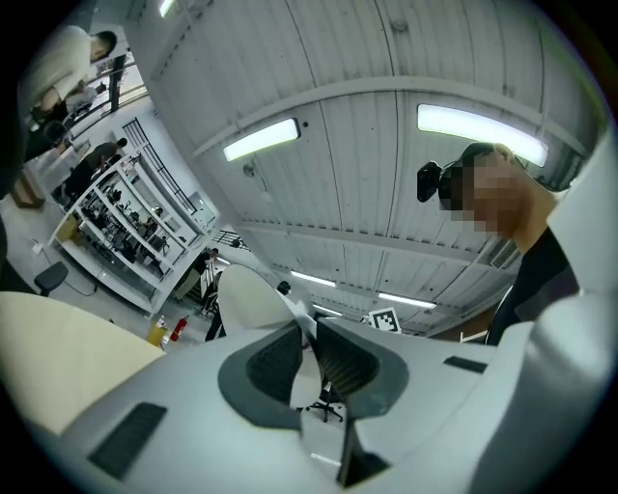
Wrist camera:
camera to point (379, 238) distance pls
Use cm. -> 221.7 centimetres
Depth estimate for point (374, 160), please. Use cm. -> 142.6 centimetres
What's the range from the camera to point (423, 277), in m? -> 2.528 metres
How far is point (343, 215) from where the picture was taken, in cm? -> 226.7 centimetres
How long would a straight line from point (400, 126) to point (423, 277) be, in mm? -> 2761 millimetres
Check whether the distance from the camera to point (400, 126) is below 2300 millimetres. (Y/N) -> Y
